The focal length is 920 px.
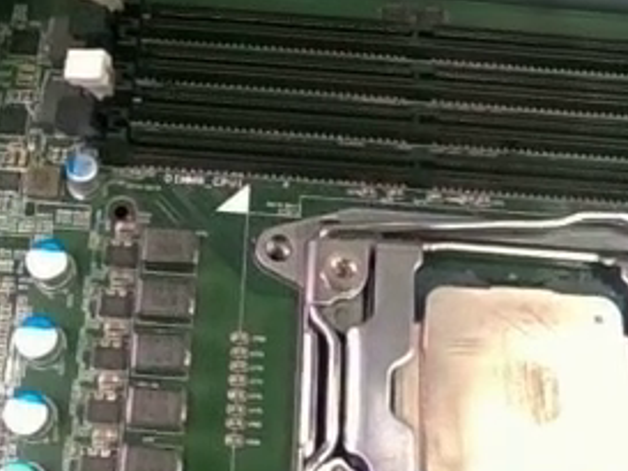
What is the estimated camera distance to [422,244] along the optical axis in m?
0.183

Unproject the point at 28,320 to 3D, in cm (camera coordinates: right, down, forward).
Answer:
(-5.3, 1.6, 16.5)

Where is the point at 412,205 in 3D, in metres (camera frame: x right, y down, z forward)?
(0.020, -0.006, 0.191)

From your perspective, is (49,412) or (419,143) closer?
(49,412)

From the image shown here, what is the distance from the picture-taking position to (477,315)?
0.178m

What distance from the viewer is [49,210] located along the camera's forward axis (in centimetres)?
18.1

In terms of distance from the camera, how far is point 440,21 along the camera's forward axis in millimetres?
204

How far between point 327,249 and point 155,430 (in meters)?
0.048

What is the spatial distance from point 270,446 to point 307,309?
0.027m

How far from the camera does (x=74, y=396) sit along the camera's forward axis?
17.1 cm

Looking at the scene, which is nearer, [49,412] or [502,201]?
[49,412]

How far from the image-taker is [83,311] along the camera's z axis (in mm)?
176

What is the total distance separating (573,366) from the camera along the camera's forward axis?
0.582 ft

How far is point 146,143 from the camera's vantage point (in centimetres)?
18.5

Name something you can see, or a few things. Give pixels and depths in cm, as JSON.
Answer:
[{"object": "cover", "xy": [360, 400], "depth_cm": 17.3}]

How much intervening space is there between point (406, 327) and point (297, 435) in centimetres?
2.9
